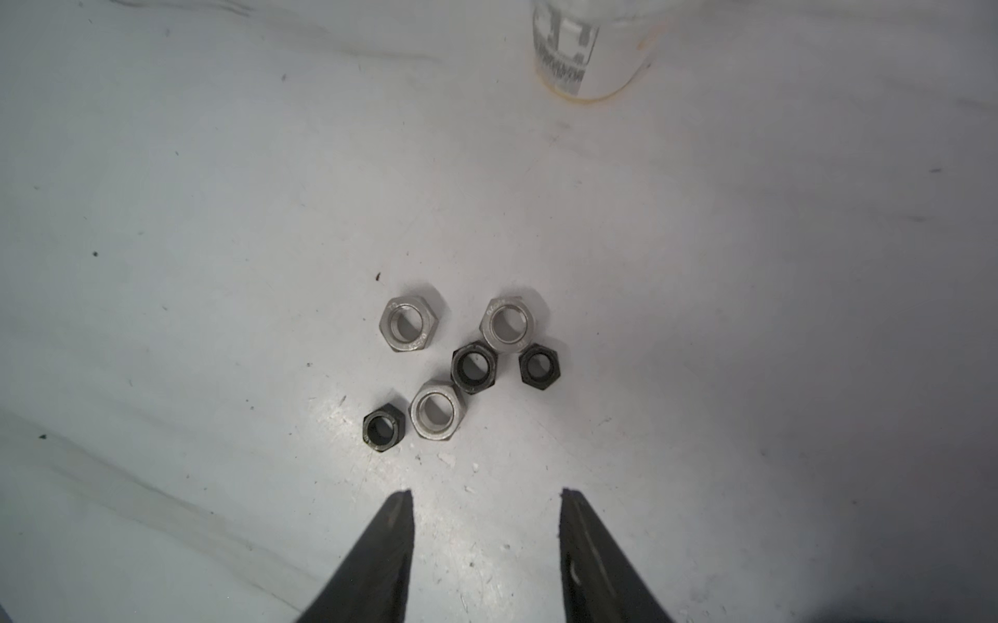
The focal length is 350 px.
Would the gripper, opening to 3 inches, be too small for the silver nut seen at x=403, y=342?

Nope.

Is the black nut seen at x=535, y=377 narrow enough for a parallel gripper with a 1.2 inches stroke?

Yep.

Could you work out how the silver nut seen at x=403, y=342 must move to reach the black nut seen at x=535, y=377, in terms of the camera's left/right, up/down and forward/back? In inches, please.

2.4 inches to the right, 0.6 inches down and 0.2 inches back.

